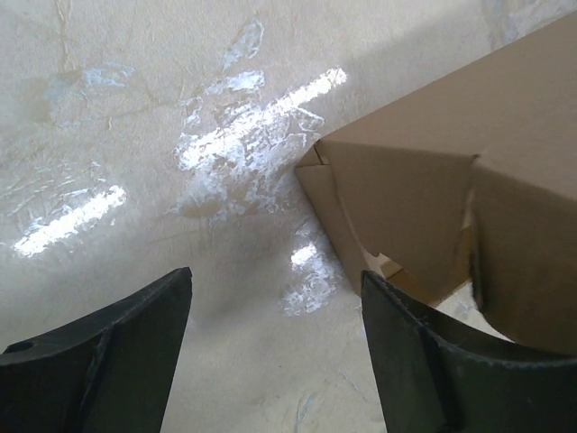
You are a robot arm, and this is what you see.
In terms of distance from the camera, does point column 219, row 273 exceed point column 51, row 333? Reply YES or NO. -> YES.
Relative to point column 129, row 24, how far back does point column 258, row 358 sit? -> About 33 mm.
how far is it point column 458, row 317 to point column 51, row 333 -> About 240 mm.
